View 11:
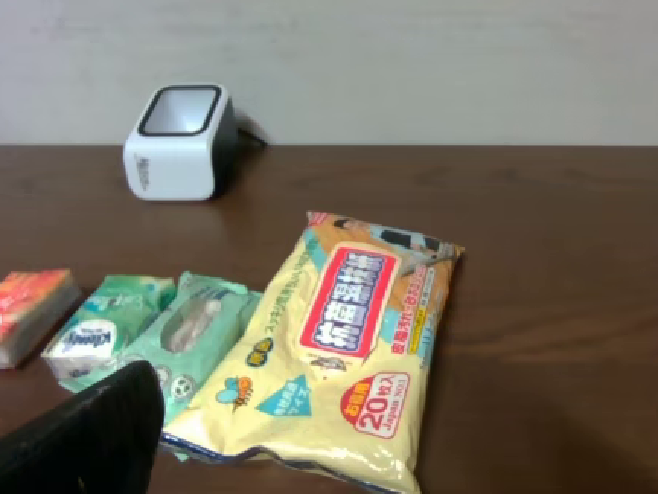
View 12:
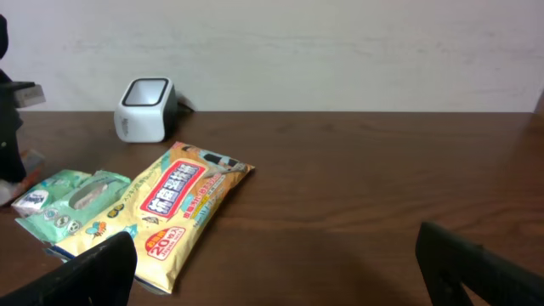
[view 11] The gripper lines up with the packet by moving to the left.
